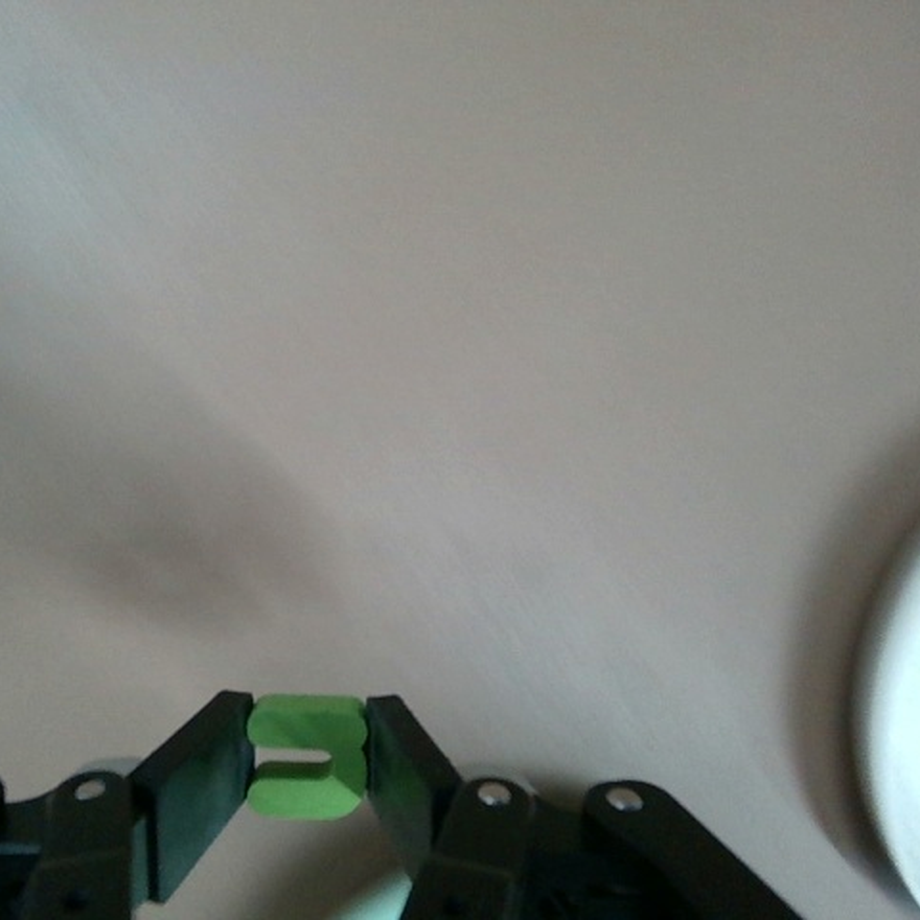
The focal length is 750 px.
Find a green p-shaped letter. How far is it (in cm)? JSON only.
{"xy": [322, 790], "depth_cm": 14.3}
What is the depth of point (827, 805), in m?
0.255
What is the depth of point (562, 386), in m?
0.226
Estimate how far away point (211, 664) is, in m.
0.217
